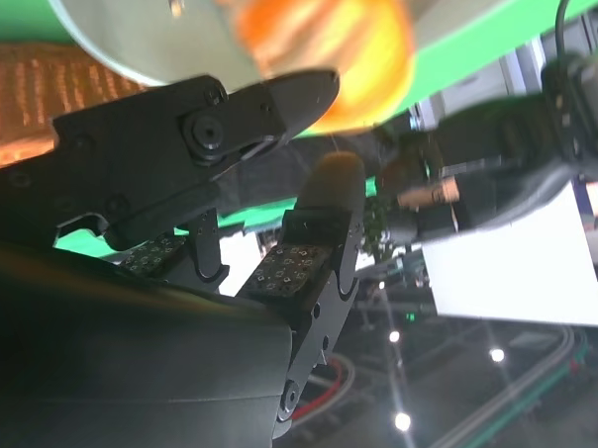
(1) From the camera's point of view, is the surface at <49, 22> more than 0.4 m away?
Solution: No
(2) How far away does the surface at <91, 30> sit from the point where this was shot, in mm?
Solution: 157 mm
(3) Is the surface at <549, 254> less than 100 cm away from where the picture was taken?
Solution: No
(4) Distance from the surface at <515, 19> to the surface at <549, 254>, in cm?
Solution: 208.2 cm
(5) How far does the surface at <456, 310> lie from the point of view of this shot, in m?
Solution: 2.754 m
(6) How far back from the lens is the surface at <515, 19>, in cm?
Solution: 44.4 cm
